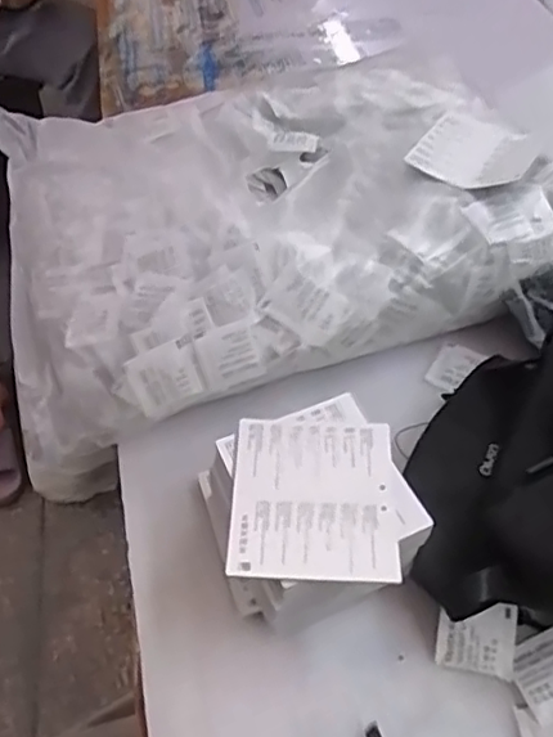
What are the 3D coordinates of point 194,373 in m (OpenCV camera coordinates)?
(-0.055, 0.003, 0.497)

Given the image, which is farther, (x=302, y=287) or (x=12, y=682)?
(x=12, y=682)

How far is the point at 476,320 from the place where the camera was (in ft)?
1.87

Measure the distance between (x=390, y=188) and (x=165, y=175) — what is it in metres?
0.18

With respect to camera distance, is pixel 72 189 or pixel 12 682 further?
pixel 12 682

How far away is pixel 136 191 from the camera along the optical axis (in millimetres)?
559

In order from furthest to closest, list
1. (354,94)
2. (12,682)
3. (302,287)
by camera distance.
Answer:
(12,682)
(354,94)
(302,287)

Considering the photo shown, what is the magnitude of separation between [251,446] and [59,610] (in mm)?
960

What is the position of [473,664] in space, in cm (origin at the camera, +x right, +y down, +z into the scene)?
(11.0, 16.5, 42.1)

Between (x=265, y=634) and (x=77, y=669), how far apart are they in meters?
0.89

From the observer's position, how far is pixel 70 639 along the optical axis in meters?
1.21

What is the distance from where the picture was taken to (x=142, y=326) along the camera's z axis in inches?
19.67

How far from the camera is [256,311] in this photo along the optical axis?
503mm

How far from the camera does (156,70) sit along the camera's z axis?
89.0 centimetres

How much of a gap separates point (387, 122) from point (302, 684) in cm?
45.5

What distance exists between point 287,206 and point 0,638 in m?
1.04

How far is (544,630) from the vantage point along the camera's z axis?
17.05 inches

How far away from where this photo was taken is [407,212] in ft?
1.80

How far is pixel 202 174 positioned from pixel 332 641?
0.35 meters

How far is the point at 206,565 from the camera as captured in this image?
1.523 ft

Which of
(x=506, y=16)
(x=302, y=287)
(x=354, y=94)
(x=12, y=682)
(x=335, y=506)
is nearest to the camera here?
(x=335, y=506)

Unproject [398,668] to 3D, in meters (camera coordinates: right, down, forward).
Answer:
(0.069, 0.169, 0.424)

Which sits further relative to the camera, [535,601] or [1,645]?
[1,645]
